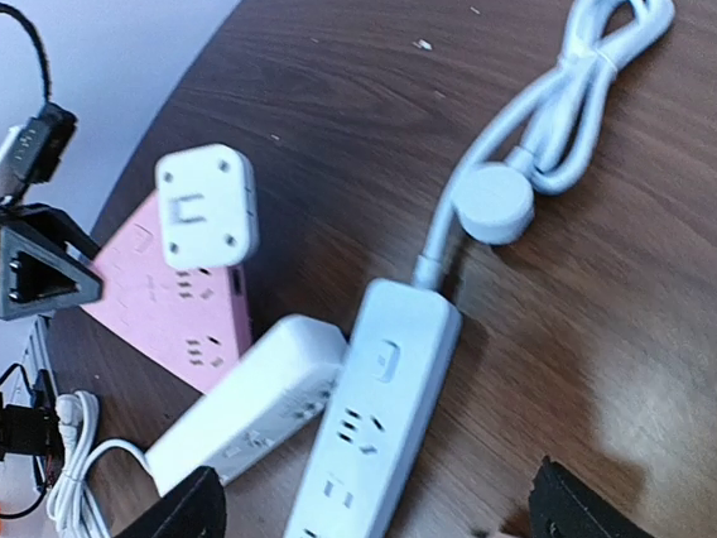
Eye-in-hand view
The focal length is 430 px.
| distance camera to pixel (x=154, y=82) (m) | 0.496 |
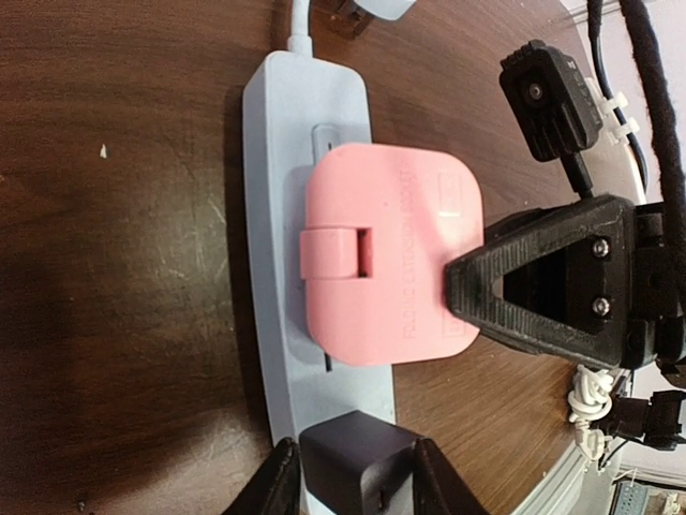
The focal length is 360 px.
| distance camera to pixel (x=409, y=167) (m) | 0.106 |
